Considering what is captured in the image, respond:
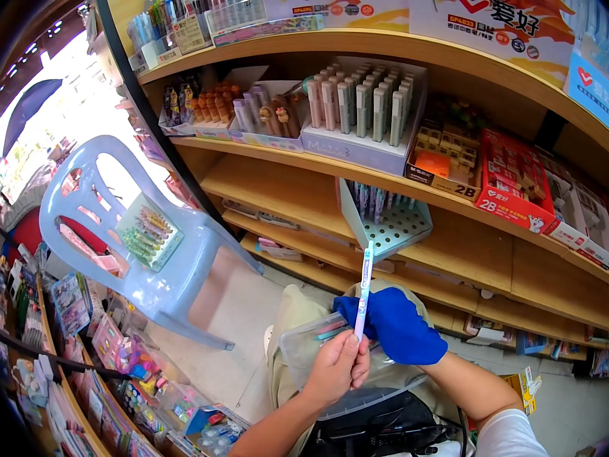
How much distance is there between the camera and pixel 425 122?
32.2cm

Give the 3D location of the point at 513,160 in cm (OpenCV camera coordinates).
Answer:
(30.9, -10.4, 23.4)

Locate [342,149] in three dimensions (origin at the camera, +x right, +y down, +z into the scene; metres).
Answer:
(0.053, -0.114, 0.319)

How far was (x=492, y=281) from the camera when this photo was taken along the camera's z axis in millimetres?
372

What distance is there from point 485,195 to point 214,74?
24.29 inches

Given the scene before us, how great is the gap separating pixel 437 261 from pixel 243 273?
2.907 feet

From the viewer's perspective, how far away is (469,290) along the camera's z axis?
534 mm

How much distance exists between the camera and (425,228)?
428 millimetres

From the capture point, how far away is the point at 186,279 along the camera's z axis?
0.594 m

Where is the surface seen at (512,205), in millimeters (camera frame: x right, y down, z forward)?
(270, -31, 215)

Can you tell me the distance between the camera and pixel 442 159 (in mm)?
283

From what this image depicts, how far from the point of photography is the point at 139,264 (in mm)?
690

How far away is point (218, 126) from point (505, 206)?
1.708ft

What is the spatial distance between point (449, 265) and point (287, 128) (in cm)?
41.4

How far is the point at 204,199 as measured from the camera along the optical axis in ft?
2.747

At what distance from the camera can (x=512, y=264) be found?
384 millimetres

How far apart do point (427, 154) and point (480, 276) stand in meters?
0.302
